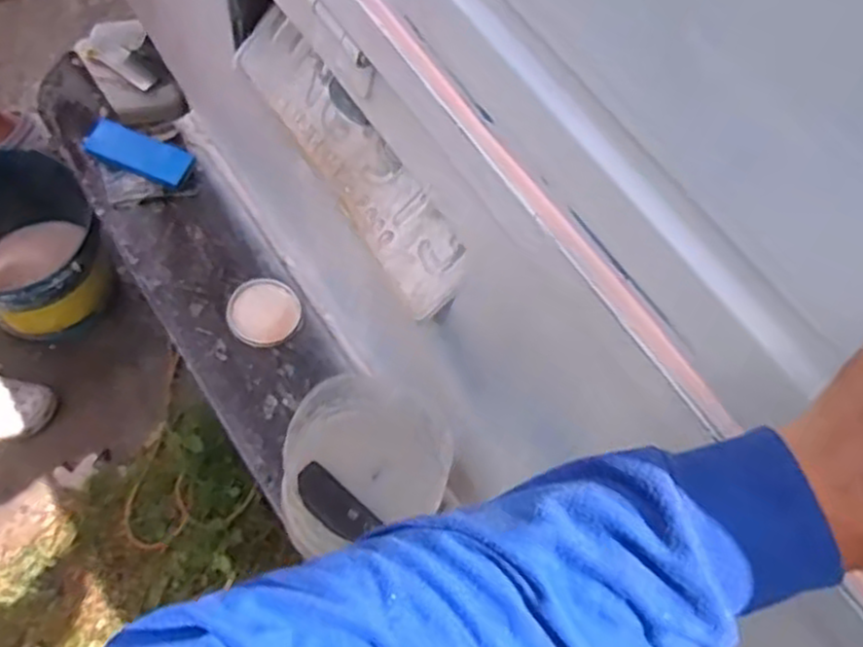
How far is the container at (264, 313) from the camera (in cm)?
100.0
